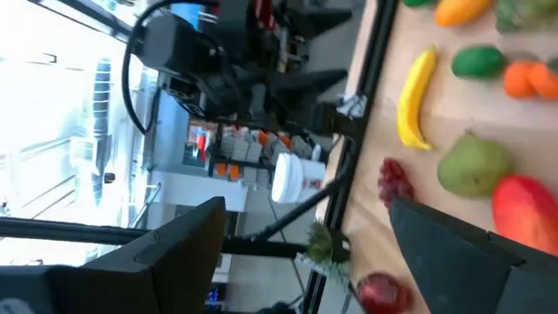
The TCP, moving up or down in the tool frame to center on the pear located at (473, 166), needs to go 72 mm down.
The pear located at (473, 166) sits 323 mm from the gripper's fingertips.
